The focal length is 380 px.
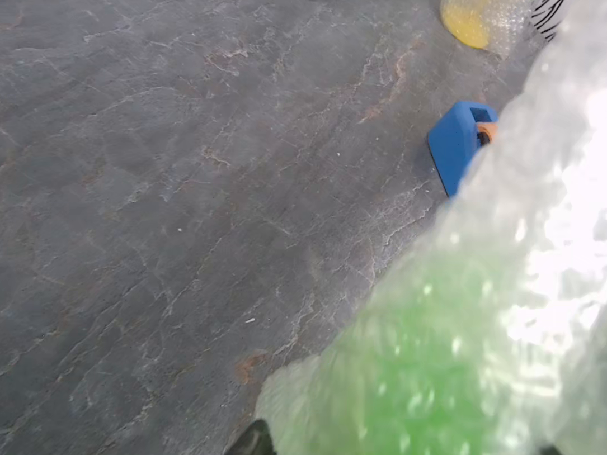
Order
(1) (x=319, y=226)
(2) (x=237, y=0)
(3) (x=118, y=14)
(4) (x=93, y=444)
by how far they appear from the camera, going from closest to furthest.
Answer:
(4) (x=93, y=444) → (1) (x=319, y=226) → (3) (x=118, y=14) → (2) (x=237, y=0)

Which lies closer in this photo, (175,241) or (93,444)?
(93,444)

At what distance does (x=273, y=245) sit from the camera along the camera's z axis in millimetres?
272

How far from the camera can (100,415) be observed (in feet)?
0.705

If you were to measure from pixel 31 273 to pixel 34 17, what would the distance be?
0.178 meters

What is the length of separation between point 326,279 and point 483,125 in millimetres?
197

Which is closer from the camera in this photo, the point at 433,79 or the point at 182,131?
the point at 182,131

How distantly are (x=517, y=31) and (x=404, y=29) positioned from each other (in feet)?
0.522

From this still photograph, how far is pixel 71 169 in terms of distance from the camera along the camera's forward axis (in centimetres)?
26.4

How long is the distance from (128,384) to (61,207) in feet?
0.342

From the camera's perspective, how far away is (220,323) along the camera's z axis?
244mm

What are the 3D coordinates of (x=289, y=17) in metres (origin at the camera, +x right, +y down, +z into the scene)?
(-0.011, -0.193, 0.376)

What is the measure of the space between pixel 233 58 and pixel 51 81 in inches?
4.82

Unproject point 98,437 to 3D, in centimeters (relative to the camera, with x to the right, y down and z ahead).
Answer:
(-9.5, 9.5, 21.1)

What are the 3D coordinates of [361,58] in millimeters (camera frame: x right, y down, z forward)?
(61, -164, 380)

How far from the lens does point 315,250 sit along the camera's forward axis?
278 millimetres

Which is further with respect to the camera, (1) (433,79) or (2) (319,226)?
(1) (433,79)

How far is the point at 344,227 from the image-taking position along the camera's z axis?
292mm

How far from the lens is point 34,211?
0.249 metres

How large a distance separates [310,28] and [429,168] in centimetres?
17.7

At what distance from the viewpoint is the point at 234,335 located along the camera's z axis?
243 mm

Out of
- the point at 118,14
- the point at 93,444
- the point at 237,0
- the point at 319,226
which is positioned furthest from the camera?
the point at 237,0

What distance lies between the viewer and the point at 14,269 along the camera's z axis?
23.5cm
